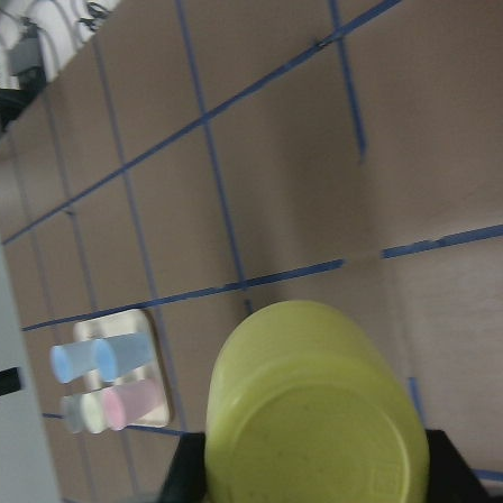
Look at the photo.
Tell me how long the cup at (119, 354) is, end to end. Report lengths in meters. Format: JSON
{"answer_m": 0.099}

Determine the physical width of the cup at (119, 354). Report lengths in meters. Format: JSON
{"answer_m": 0.064}

